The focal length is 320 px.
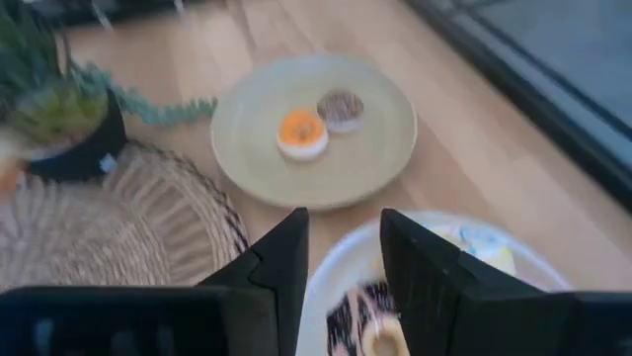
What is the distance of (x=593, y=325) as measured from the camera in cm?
3.5

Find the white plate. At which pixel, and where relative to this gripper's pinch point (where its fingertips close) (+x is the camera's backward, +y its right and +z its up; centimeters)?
(449,220), offset (-13.8, 9.4, -1.5)

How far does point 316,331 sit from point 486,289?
0.575 feet

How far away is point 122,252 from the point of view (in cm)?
26.2

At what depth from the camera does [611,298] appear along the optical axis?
0.035 meters

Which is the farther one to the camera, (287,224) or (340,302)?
(340,302)

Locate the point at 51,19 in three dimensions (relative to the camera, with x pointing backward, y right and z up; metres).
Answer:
(-0.452, -0.374, 0.223)

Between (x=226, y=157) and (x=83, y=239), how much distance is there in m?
0.138

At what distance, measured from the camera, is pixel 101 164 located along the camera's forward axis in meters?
0.291

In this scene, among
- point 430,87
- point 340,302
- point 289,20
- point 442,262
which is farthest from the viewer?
point 289,20

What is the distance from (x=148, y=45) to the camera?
0.435m

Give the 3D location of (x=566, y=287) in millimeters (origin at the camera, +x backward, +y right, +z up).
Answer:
(-220, 175, -77)

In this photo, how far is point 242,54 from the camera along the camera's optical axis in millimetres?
414

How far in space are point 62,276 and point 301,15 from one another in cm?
41.7

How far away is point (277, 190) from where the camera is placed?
0.933 feet

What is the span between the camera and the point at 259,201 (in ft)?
0.953

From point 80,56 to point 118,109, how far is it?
205mm

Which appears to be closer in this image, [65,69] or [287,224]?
[287,224]
